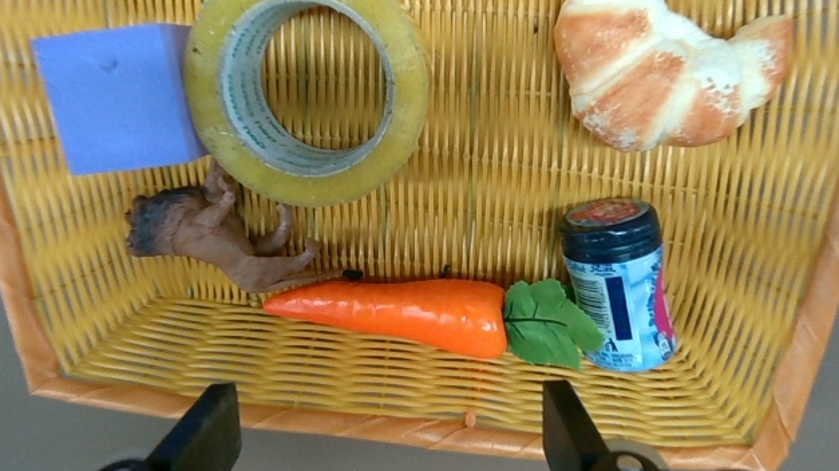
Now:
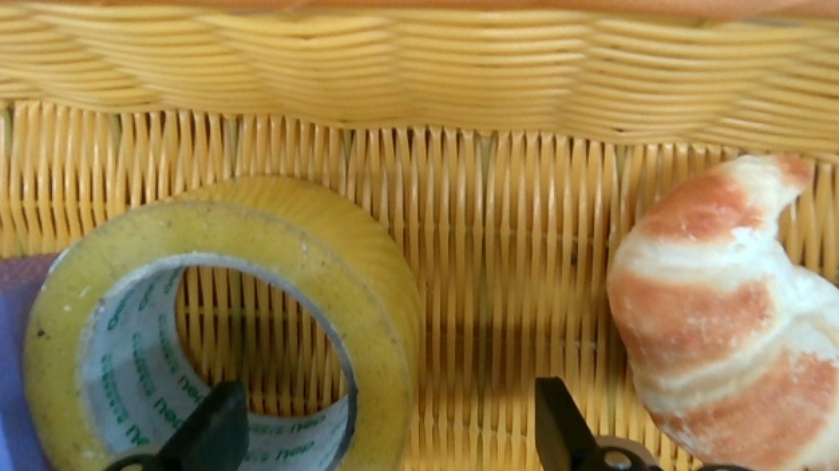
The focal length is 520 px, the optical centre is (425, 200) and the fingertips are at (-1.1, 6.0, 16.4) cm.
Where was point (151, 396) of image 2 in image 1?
[253, 117]
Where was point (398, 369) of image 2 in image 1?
[419, 69]
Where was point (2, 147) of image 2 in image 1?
out of view
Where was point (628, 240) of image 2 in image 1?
out of view
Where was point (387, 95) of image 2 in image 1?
out of view
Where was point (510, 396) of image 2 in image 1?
[491, 132]
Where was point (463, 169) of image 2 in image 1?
out of view
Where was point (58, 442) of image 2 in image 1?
[204, 125]
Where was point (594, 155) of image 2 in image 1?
out of view
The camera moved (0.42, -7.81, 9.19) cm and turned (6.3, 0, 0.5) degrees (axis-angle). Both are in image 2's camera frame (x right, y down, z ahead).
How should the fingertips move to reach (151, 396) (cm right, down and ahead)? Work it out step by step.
In image 1: (253, 117)
Lens distortion: small
Corrected for the turn = (253, 117) rotated by (-6.3, 0, -0.5) degrees = (254, 176)
Parallax in y = 176 - 396 = -220 px
Pixels from centre = 176 - 200 = -24 px
Depth = (focal length · move down - pixels from centre · move ahead) / parallax = (520 · (-7.81) - (-24) · 9.19) / (-220) = (-4061.2 - (-220.56)) / (-220) = -3840.64 / (-220) = 17.5 cm
Right of the camera = (x - centre x) · depth / focal length = (151 - 425) · 17.5 / 520 = -9.2 cm
Down from the camera = (y - centre y) · depth / focal length = (396 - 200) · 17.5 / 520 = 6.6 cm
Offset = (right, down, depth) - fingertips = (-9.2, 6.6, 17.5) - (-1.1, 6.0, 16.4) = (-8.1, 0.6, 1.1) cm
Between the fingers? no
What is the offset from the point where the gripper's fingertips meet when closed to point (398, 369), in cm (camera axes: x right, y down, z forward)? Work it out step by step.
In image 1: (419, 69)
Lens distortion: small
Corrected for the turn = (419, 69) rotated by (-6.3, 0, -0.5) degrees = (418, 128)
Parallax in y = 128 - 369 = -241 px
Pixels from centre = 128 - 200 = -72 px
Depth = (focal length · move down - pixels from centre · move ahead) / parallax = (520 · (-7.81) - (-72) · 9.19) / (-241) = (-4061.2 - (-661.68)) / (-241) = -3399.52 / (-241) = 14.1 cm
Right of the camera = (x - centre x) · depth / focal length = (398 - 425) · 14.1 / 520 = -0.7 cm
Down from the camera = (y - centre y) · depth / focal length = (369 - 200) · 14.1 / 520 = 4.6 cm
Offset = (right, down, depth) - fingertips = (-0.7, 4.6, 14.1) - (-1.1, 6.0, 16.4) = (0.4, -1.4, -2.3) cm
Between the fingers? maybe
